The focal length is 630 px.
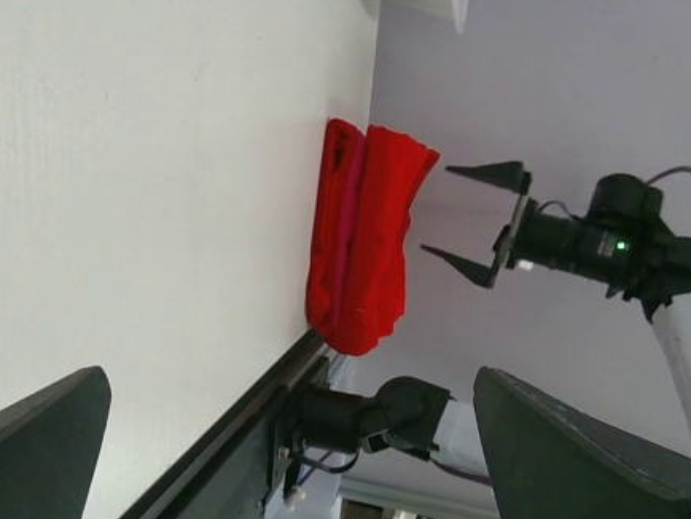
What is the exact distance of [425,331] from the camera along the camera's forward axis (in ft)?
2.996

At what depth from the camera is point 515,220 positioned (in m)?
0.690

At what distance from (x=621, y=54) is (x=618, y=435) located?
0.808 meters

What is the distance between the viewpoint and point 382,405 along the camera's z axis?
602mm

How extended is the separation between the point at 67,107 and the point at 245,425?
1.047 ft

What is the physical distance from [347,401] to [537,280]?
0.372 meters

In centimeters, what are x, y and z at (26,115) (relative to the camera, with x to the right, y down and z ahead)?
(-11.1, -5.0, 21.3)

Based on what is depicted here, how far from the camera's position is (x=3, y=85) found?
201 mm

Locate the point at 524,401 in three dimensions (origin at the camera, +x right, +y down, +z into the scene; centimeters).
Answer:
(3.4, 2.7, 11.9)

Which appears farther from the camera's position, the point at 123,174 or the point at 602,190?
the point at 602,190

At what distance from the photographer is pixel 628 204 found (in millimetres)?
673

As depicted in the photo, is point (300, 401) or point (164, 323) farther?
point (300, 401)

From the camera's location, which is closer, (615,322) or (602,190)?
(602,190)

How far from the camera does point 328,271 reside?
628mm

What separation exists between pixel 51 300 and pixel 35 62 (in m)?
0.087

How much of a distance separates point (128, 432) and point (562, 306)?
689 mm

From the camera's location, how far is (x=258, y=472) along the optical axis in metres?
0.522

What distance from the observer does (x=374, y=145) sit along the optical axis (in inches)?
24.69

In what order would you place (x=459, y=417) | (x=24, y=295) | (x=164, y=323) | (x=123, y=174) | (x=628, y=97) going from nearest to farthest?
(x=24, y=295), (x=123, y=174), (x=164, y=323), (x=459, y=417), (x=628, y=97)

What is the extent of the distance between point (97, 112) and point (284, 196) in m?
0.266

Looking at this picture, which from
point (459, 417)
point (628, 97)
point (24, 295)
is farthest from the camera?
point (628, 97)

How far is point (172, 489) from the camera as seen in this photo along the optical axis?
367mm

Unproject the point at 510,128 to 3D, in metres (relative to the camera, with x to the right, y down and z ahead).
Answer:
(0.212, -0.169, 0.844)
